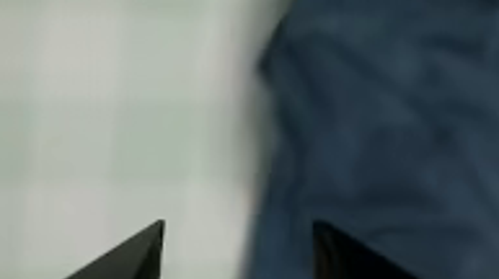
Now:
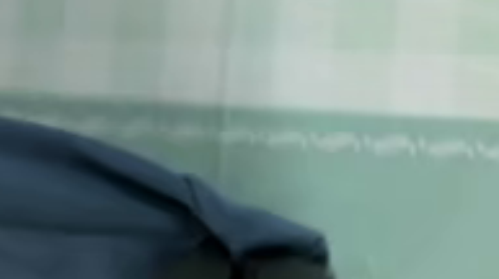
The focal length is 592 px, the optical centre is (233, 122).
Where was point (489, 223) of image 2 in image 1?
out of view
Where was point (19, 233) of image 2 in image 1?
out of view
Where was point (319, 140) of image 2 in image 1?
out of view
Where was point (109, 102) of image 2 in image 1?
out of view
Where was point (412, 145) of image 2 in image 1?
out of view
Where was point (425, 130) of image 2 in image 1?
out of view
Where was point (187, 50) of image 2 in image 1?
out of view
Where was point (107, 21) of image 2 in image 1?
out of view
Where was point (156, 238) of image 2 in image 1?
out of view
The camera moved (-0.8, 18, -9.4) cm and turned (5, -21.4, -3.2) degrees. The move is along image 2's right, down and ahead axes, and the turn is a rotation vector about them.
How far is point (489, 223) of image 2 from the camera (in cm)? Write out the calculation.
Same point in image 1: out of view, so can't triangulate
Estimated depth ≈ 37.2 cm
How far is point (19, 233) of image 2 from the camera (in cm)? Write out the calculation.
Same point in image 1: out of view, so can't triangulate
Estimated depth ≈ 38.6 cm
